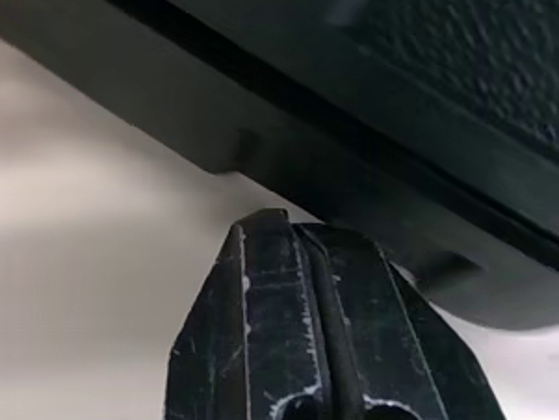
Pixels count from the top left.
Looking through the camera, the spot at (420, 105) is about 2.7 in away.
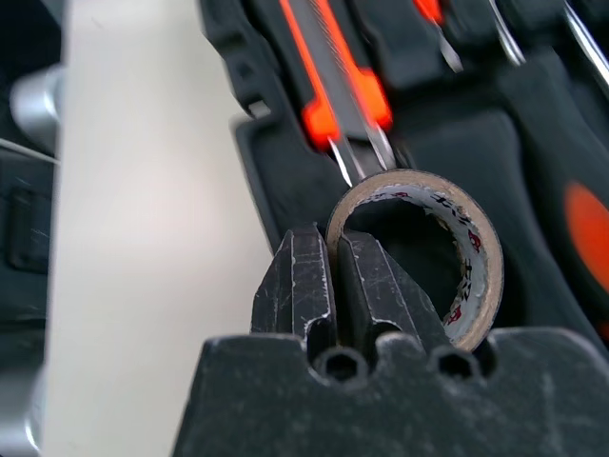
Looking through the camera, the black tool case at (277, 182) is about 4.5 in away.
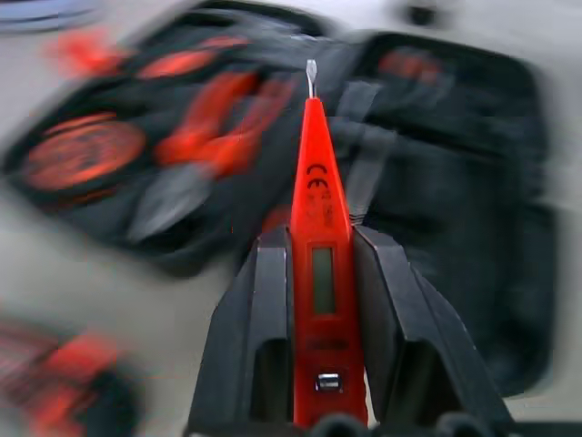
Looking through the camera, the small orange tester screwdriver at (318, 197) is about 3.8 in away.
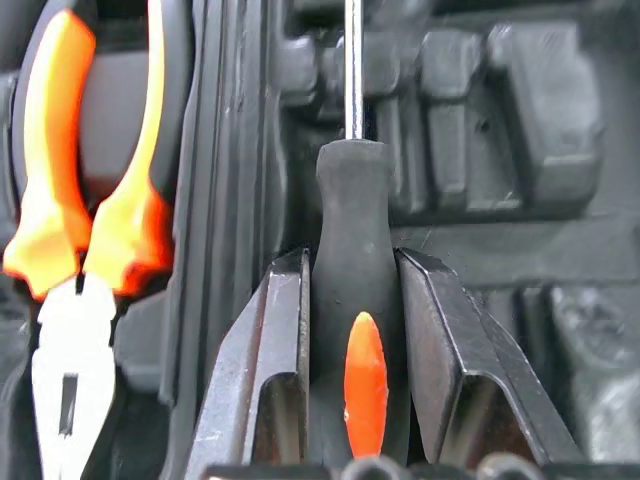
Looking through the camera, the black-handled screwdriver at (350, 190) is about 3.4 in away.
